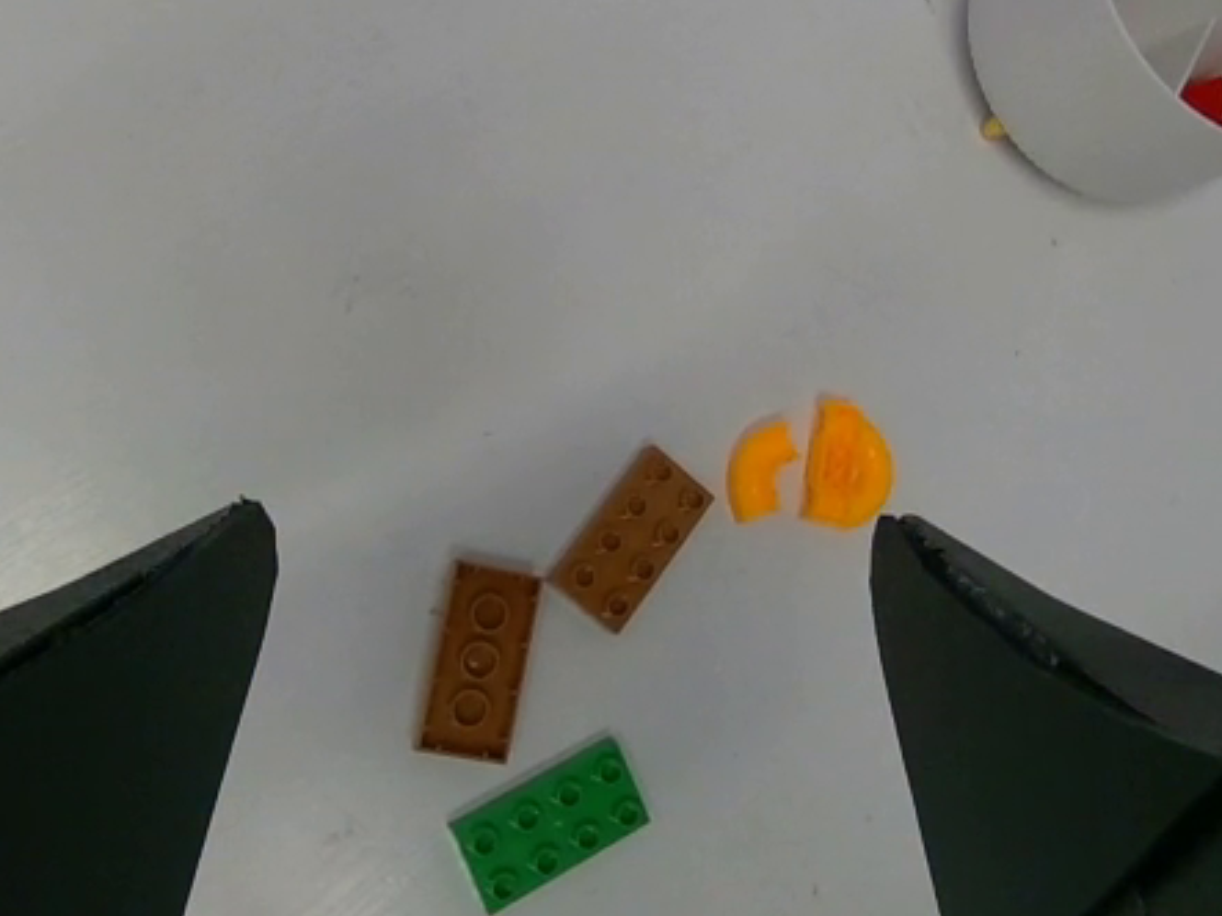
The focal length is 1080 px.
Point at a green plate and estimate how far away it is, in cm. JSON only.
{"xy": [550, 820], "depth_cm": 36.7}
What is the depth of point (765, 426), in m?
0.425
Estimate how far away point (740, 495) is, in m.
0.412
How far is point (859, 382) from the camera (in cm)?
44.3
